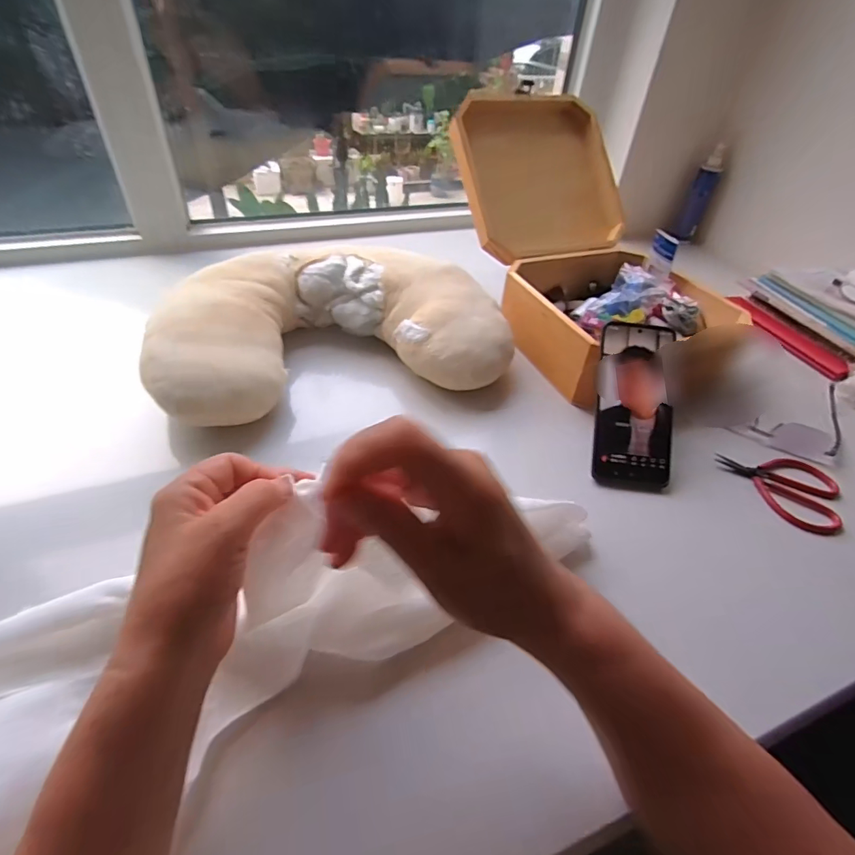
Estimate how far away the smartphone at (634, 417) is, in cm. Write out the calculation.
Opposite edges: (639, 324), (629, 489)
Actual span across the view: about 16.5 cm
Apparent span = sqrt((639 - 629)^2 + (489 - 324)^2) = 165 px
Focal length: about 470 px
Depth = focal length * actual span / apparent span = 470 * 16.5 / 165 = 47.0 cm
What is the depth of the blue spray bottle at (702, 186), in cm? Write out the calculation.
Opposite edges: (723, 143), (680, 239)
Actual span across the view: about 20.6 cm
Apparent span = sqrt((723 - 680)^2 + (239 - 143)^2) = 105 px
Depth = focal length * actual span / apparent span = 470 * 20.6 / 105 = 92.2 cm
